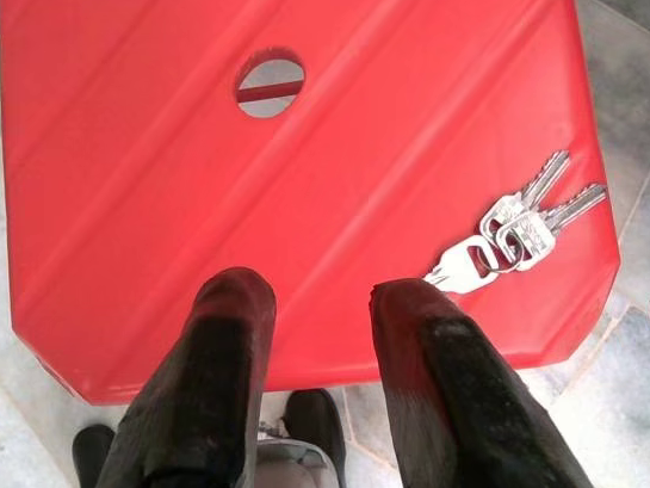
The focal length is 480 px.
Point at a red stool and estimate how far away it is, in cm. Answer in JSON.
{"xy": [149, 203], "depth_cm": 20.9}
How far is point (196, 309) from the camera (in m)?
0.08
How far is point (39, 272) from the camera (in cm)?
21.4
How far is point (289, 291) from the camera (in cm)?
19.6
